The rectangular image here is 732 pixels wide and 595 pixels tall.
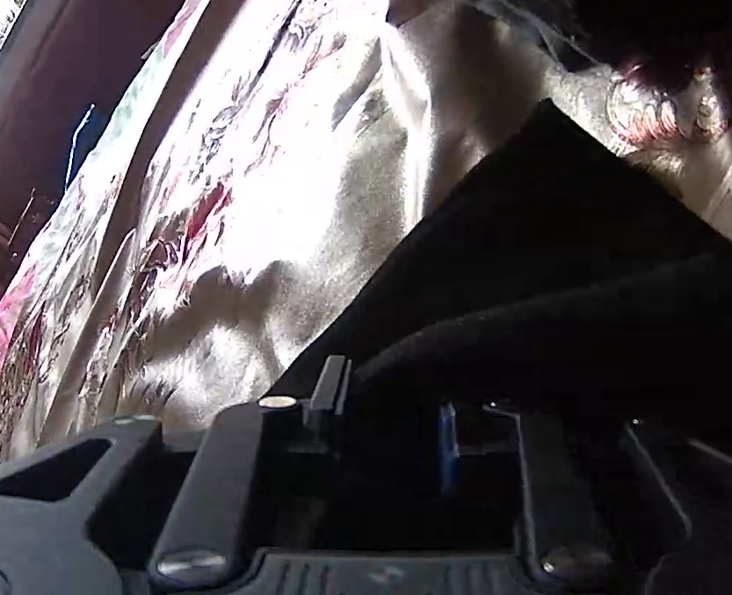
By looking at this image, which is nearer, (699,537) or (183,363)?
(699,537)

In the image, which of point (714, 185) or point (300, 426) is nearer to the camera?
point (300, 426)

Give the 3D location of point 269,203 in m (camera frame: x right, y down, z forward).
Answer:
(-0.053, -0.051, 0.354)

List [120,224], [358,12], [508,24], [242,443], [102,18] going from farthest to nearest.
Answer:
[102,18] → [120,224] → [358,12] → [508,24] → [242,443]

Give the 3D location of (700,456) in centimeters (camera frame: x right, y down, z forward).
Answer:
(4.3, 2.2, 7.5)

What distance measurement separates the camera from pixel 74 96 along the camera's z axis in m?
2.091

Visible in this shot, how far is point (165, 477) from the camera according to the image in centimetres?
8.4

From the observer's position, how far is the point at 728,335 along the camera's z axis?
105 millimetres

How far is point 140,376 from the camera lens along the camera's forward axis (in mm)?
425

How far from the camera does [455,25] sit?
0.271 metres

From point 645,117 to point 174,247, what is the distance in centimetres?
37.2

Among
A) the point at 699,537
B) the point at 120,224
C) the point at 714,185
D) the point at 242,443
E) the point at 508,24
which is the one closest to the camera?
the point at 699,537

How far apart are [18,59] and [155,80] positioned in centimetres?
159.9

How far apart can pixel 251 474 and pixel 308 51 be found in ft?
1.262

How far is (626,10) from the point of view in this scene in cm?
16.8

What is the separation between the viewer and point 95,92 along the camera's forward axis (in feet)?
6.861

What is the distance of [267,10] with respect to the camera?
0.542m

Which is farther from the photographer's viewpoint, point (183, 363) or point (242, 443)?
point (183, 363)

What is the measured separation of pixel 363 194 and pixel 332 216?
0.76 inches

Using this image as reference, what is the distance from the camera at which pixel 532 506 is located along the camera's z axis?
6.9 cm

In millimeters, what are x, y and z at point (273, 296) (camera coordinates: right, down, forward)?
(-43, 0, 307)

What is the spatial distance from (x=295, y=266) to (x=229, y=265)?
0.252ft

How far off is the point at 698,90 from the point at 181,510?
17.3 cm
